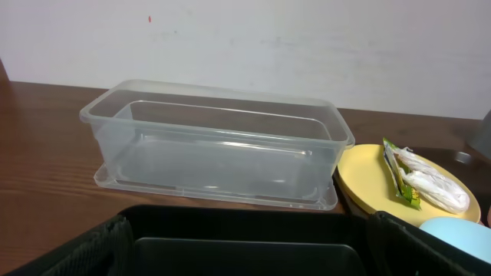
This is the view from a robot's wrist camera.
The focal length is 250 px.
> Tell me how much farther the gripper must advance to line up with the black tray at [238, 238]. Answer in meters. Just the number.
0.126
> What's the forward offset of the plate at [368, 180] from the fingertips along the tool axis, in meters? Just the number.
0.246
> How far across, left or right, is the plate at [368, 180] from the jaws, in meters?
0.188 to the right
> My hand camera: how far up or down to the black tray at [238, 238] from my aim, in meters?
0.146 down
